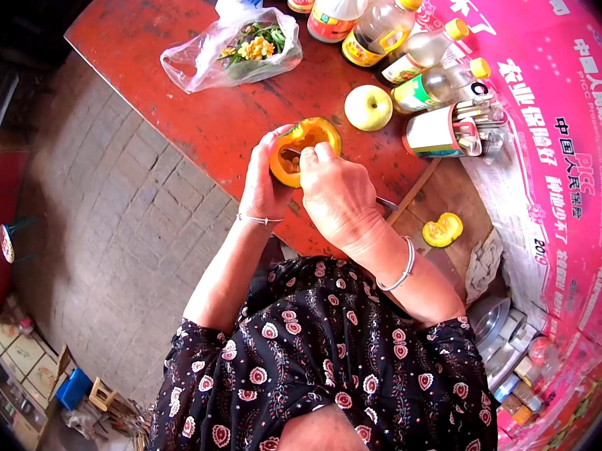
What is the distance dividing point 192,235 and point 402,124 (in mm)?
1148

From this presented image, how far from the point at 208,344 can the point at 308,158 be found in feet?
0.818

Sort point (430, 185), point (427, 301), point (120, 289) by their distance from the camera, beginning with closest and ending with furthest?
1. point (427, 301)
2. point (430, 185)
3. point (120, 289)

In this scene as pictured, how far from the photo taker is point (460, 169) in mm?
500

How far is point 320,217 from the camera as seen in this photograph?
0.222m

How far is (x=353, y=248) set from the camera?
0.226 meters

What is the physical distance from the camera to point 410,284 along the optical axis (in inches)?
9.33

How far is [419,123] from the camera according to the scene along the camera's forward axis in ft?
1.247

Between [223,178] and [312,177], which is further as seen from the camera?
[223,178]

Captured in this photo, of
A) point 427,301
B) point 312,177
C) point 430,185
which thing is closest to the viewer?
point 312,177

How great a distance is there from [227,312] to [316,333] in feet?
0.423

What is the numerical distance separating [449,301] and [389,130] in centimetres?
35.7

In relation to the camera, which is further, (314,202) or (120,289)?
(120,289)

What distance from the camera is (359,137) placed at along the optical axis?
1.418ft

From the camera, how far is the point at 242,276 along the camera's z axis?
0.974 ft

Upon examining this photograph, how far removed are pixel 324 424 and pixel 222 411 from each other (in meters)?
0.085

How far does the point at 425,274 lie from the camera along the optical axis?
0.782 feet

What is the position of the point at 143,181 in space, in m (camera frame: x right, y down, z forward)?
(-0.879, -0.243, 1.069)

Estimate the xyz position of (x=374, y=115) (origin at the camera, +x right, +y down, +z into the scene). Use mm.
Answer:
(126, -190, 356)

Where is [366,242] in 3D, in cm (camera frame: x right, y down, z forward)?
(6.5, 1.6, 22.2)

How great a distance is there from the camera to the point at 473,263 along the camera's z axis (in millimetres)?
557

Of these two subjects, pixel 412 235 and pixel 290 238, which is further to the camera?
pixel 412 235

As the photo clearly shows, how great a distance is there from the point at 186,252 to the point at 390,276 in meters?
1.231
